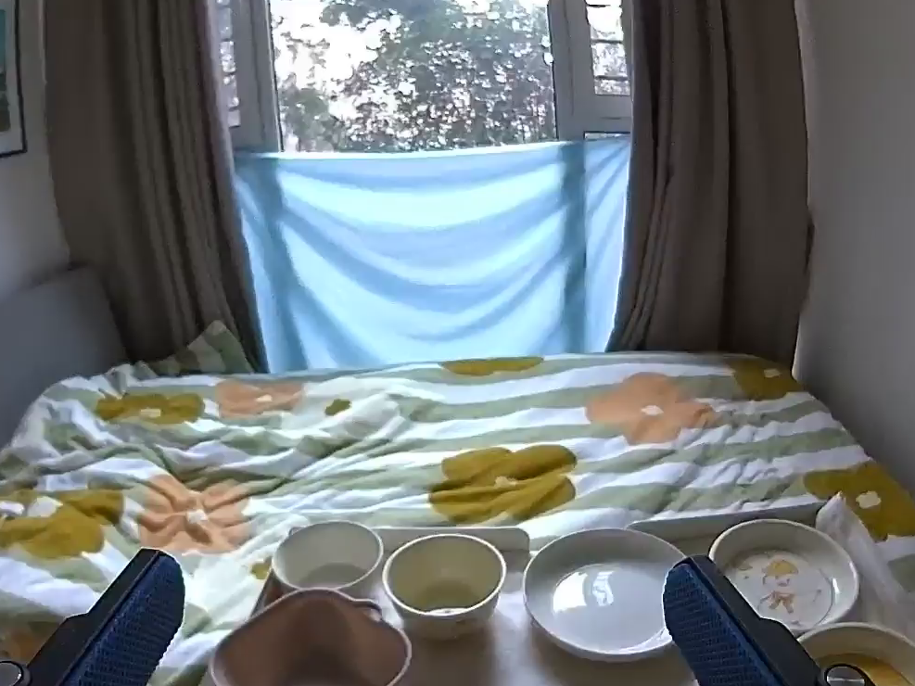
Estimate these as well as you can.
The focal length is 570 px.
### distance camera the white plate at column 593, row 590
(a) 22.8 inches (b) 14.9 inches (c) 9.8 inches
a

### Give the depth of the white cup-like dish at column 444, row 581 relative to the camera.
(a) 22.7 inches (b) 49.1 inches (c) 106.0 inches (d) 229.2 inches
a

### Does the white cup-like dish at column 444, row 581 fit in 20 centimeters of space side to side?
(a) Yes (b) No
a

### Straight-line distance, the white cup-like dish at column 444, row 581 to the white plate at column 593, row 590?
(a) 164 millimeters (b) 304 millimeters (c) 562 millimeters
a

